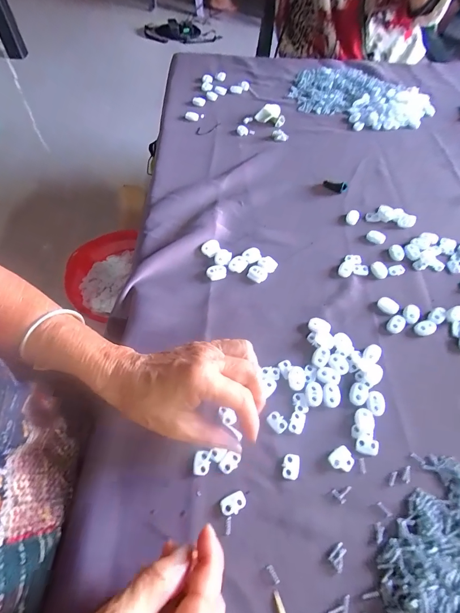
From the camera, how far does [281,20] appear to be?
768mm

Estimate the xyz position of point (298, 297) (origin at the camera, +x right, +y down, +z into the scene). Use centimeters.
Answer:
(7.9, -1.0, 37.3)

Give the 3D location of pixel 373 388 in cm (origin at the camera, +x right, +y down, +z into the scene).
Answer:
(13.9, 7.9, 31.2)

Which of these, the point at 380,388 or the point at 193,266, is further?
the point at 193,266

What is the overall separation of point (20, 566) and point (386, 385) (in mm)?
324

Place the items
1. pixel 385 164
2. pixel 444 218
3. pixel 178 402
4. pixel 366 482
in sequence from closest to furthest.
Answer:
pixel 178 402 < pixel 366 482 < pixel 444 218 < pixel 385 164

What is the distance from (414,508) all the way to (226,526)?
15.3 centimetres

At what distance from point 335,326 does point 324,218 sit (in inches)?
6.63

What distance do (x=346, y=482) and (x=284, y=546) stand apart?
0.071 m

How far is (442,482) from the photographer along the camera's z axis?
0.895ft

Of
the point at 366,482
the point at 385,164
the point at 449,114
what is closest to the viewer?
the point at 366,482

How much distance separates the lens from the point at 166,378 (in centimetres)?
24.0

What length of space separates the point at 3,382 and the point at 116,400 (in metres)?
0.076

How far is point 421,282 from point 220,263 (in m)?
0.240

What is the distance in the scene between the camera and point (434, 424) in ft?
0.970

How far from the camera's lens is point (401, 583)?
23.4 centimetres

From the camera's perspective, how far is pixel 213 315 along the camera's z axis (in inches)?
14.00

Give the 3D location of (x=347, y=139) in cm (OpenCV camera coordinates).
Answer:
(19.5, -27.8, 53.6)

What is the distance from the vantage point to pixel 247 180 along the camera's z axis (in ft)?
1.550

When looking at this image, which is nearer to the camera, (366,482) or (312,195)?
(366,482)

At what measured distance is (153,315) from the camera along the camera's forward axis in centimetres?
35.1

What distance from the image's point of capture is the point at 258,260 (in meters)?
0.393

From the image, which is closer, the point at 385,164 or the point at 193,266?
the point at 193,266
